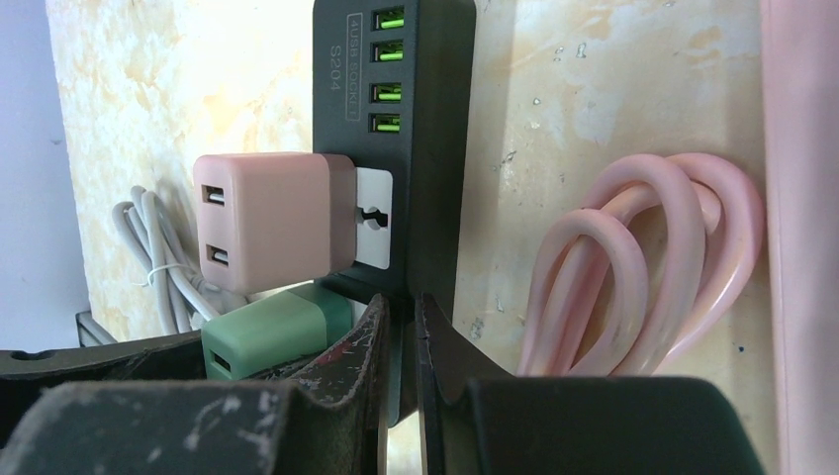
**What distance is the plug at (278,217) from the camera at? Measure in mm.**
123 millimetres

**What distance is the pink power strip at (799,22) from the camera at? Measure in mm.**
76 millimetres

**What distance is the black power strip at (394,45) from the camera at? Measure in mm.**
132 millimetres

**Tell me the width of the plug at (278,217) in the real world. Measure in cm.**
4.8 centimetres

